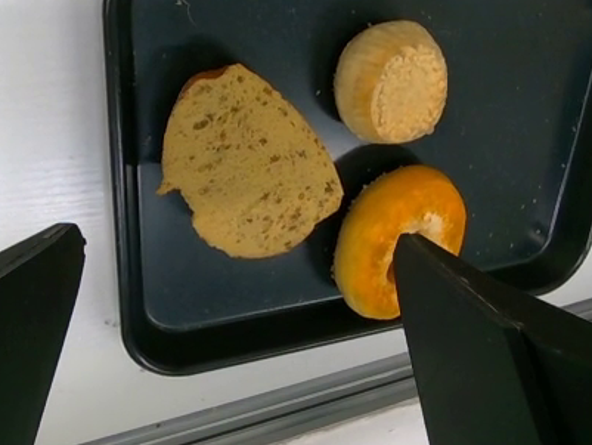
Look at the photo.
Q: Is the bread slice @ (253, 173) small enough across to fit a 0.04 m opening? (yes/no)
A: No.
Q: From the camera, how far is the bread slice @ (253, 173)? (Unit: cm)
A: It's roughly 29.8 cm from the lens.
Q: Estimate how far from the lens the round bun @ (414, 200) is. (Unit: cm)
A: 33.2 cm, roughly.
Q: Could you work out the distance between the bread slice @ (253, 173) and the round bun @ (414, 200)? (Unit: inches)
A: I get 3.9 in.
